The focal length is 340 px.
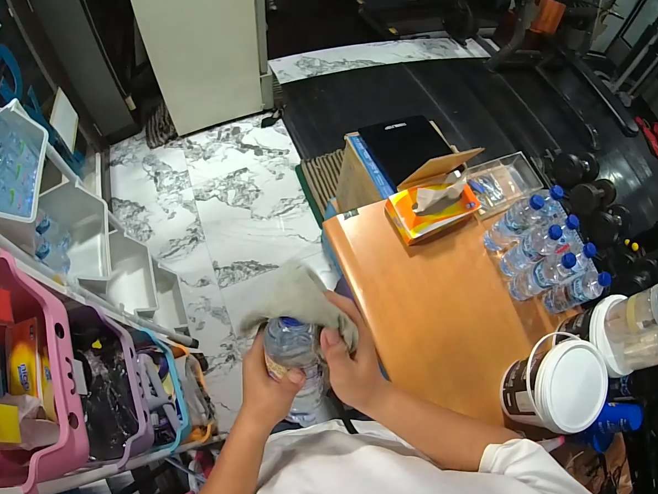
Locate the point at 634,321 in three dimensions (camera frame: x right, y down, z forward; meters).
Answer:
(0.615, 0.142, 0.462)

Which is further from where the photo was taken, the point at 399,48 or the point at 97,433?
the point at 399,48

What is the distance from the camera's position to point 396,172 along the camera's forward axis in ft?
3.115

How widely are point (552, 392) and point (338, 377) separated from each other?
468 mm

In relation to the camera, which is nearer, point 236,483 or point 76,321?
point 236,483

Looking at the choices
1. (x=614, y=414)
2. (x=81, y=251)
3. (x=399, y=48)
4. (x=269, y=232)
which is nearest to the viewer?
(x=614, y=414)

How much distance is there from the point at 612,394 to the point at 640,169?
114.84 inches

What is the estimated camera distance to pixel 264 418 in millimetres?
340

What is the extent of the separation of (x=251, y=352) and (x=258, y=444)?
0.372 ft

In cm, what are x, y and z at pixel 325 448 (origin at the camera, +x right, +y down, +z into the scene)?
(-0.6, 26.3, 38.8)

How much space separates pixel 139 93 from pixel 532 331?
8.495 feet

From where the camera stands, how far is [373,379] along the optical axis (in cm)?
33.7

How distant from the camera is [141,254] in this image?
42.07 inches

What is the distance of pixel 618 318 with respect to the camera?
511 millimetres

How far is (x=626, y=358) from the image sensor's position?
0.502m

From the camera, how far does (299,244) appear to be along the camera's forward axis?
161.8 cm

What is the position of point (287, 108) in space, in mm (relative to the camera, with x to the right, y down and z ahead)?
(-244, -811, 1873)

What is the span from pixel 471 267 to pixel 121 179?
1840mm

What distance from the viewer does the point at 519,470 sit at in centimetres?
25.2

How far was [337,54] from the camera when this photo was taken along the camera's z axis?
7.150 feet

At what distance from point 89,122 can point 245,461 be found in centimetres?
194.4

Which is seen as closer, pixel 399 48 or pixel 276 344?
pixel 276 344

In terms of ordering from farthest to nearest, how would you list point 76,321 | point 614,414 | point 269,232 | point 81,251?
1. point 269,232
2. point 81,251
3. point 76,321
4. point 614,414
